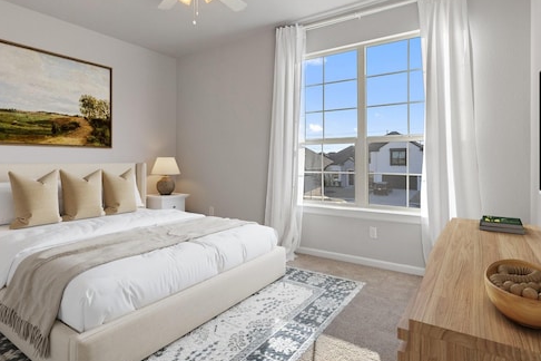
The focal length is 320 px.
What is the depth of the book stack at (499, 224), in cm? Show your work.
Edges: (479, 223), (523, 226)
True size ≈ 28.3 cm
Apparent size = √((523 - 479)² + (226 - 223)²) = 44 px
Distance = focal length × true size / apparent size = 320 × 28.3 / 44 = 205.8 cm
